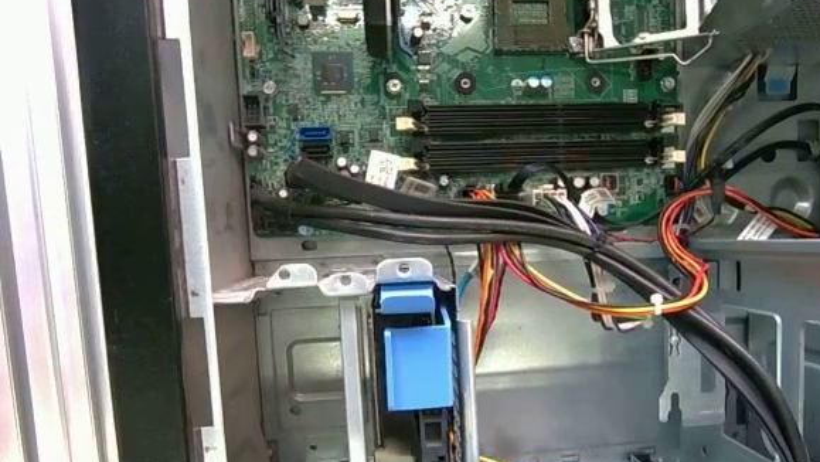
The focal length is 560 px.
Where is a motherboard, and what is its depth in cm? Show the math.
Location: (422, 70)
Edges: (240, 84), (676, 84)
Apparent size = 676 - 240 = 436 px
Actual size ~ 24.4 cm
Distance = focal length * actual size / apparent size = 560 * 24.4 / 436 = 31.3 cm
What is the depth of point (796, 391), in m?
0.243
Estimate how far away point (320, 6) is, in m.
0.298
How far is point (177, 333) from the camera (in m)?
0.153
